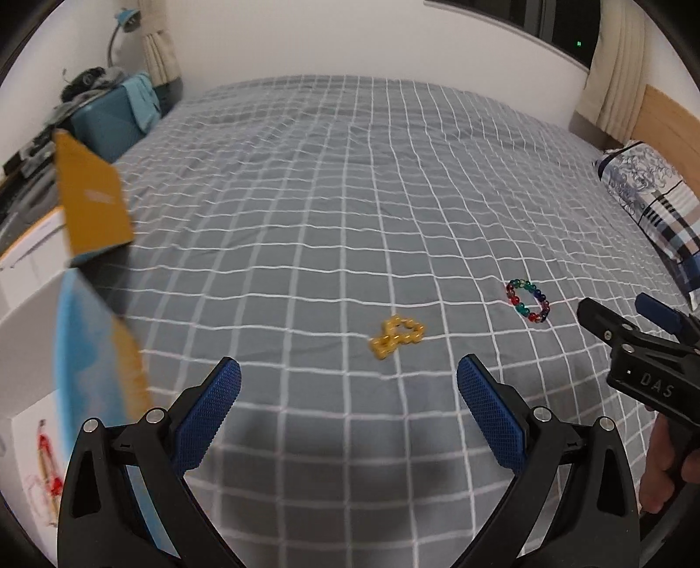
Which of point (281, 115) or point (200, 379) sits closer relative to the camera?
point (200, 379)

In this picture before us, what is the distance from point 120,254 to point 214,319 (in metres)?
0.222

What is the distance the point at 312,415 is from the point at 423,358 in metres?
0.107

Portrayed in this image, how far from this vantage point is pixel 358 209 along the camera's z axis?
0.364 m

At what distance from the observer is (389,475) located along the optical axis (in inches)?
6.49

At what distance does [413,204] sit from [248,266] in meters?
0.253

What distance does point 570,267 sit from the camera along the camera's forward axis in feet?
1.025

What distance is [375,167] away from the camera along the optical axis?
46.6 centimetres

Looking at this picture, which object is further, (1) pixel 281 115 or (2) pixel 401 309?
(1) pixel 281 115

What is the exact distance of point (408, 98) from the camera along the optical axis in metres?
0.692

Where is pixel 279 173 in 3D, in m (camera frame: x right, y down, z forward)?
(-0.122, -0.201, 0.436)

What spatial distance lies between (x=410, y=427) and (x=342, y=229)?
238 mm

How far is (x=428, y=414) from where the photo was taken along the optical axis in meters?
0.195

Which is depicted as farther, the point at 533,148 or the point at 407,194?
the point at 533,148

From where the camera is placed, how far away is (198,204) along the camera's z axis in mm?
370

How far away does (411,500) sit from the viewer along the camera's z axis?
0.151m

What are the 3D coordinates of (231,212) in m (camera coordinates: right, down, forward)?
(-0.169, -0.109, 0.354)
